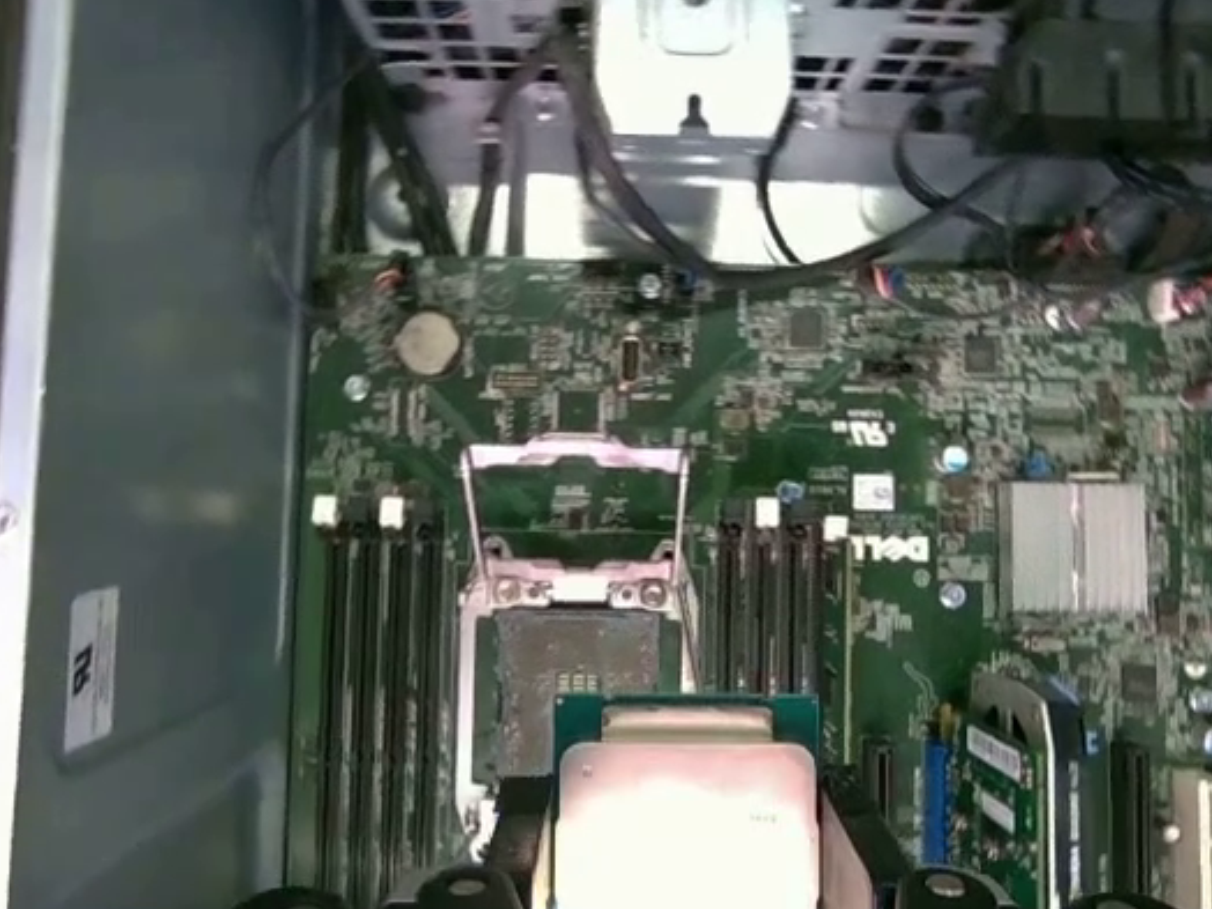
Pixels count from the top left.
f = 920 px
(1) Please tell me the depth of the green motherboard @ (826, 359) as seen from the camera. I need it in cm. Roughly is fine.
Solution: 30 centimetres
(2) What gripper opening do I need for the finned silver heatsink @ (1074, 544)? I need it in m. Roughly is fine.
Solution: 0.05 metres
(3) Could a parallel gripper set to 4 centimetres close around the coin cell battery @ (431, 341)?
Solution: yes
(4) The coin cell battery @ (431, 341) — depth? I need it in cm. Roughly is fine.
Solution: 29 centimetres
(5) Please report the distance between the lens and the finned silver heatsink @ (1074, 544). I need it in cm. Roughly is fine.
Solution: 29 centimetres
